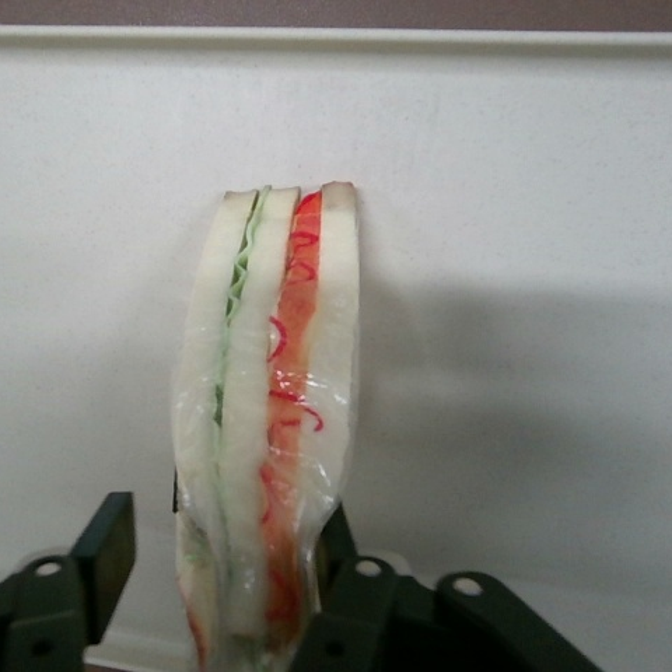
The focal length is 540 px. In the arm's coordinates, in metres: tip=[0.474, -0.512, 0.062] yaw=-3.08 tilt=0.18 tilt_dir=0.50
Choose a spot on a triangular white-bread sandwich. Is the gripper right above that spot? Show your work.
Triangular white-bread sandwich: pixel (265, 374)
Where the gripper would land: (226, 517)
Offset right in the image ≈ 0.014 m
Offset up in the image ≈ 0.049 m
Image right, in the arm's axes = (cos(yaw), sin(yaw)) = (cos(-3.08), sin(-3.08)) = (-0.998, -0.062)
Image up, in the arm's axes = (-sin(yaw), cos(yaw)) = (0.062, -0.998)
Move = offset right * image right + offset up * image up = 0.014 * (-0.998, -0.062) + 0.049 * (0.062, -0.998) = (-0.011, -0.050) m
New position = tip + move = (0.474, -0.512) + (-0.011, -0.050) = (0.463, -0.562) m
Length of the move = sqrt((-0.011)^2 + (-0.050)^2) = 0.051 m
Lined up (within 0.02 m)? 0.051 >= 0.02, so no
